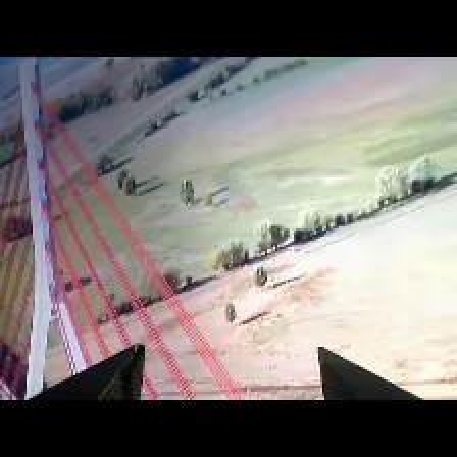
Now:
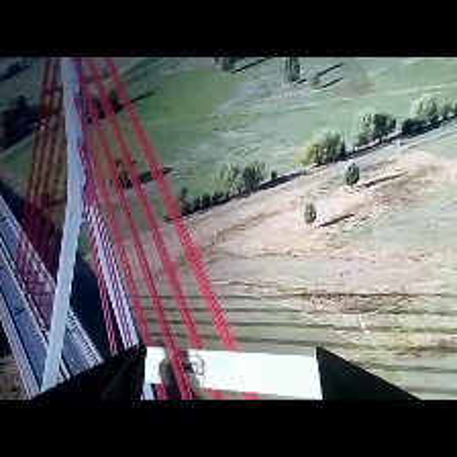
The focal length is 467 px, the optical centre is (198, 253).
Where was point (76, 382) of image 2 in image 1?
on the gripper
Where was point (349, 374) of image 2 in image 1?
on the gripper
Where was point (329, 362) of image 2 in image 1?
on the gripper
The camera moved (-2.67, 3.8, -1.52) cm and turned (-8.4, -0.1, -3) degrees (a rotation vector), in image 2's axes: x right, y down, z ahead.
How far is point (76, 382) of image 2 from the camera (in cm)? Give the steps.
In image 1: it moves with the camera, so can't triangulate
Depth by eye ≈ 15.0 cm
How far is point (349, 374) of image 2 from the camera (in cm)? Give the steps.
In image 1: it moves with the camera, so can't triangulate
Depth by eye ≈ 16.3 cm
